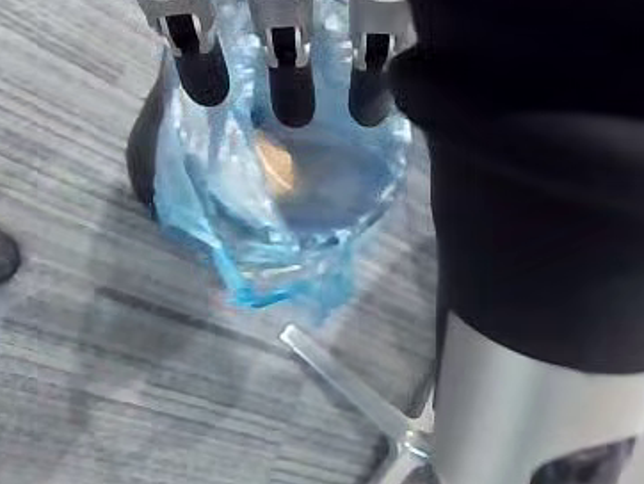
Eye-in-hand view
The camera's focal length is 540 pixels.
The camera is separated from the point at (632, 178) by 5.1 centimetres.
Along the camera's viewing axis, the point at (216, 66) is 17.1 centimetres out.
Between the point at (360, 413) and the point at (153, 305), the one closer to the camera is the point at (153, 305).
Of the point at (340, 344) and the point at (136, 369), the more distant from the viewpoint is the point at (340, 344).
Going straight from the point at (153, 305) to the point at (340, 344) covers 24.1 centimetres.
